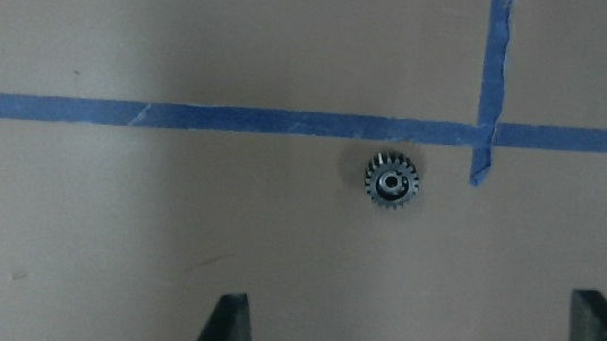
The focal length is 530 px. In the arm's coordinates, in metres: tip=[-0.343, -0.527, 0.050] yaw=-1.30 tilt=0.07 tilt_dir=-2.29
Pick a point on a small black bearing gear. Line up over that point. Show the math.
Small black bearing gear: at (391, 180)
Going straight down, the gripper lands at: (389, 223)
Error right in the image ≈ 0.001 m
Error up in the image ≈ 0.021 m
Image right, in the arm's axes = (cos(yaw), sin(yaw)) = (cos(-1.30), sin(-1.30)) = (0.267, -0.964)
Image up, in the arm's axes = (-sin(yaw), cos(yaw)) = (0.964, 0.267)
Move = error right * image right + error up * image up = 0.001 * (0.267, -0.964) + 0.021 * (0.964, 0.267) = (0.021, 0.005) m
Target = tip + move = (-0.343, -0.527) + (0.021, 0.005) = (-0.322, -0.522) m
Distance to move = sqrt(0.021^2 + 0.005^2) = 0.022 m
Lined up to begin with (within 0.02 m)? 0.022 >= 0.02, so no
